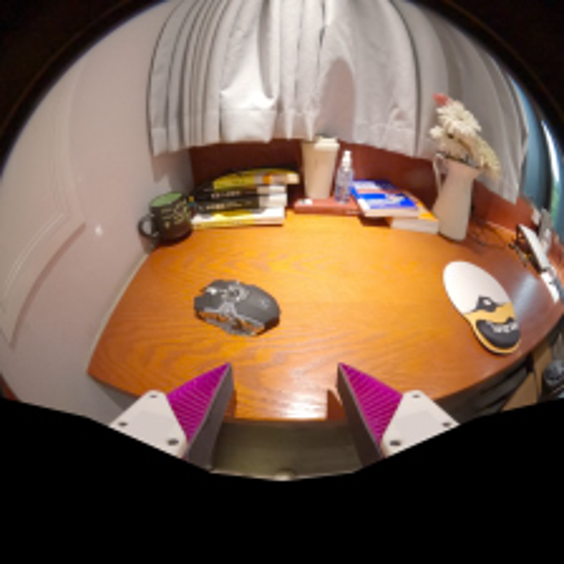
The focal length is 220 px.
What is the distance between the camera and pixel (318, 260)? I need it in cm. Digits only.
38.7
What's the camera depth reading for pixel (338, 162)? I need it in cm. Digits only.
55.8
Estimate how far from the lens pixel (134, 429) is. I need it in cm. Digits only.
6.0
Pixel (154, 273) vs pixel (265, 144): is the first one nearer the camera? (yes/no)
yes
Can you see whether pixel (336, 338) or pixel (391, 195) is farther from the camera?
pixel (391, 195)
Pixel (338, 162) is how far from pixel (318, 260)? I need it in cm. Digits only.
36.5
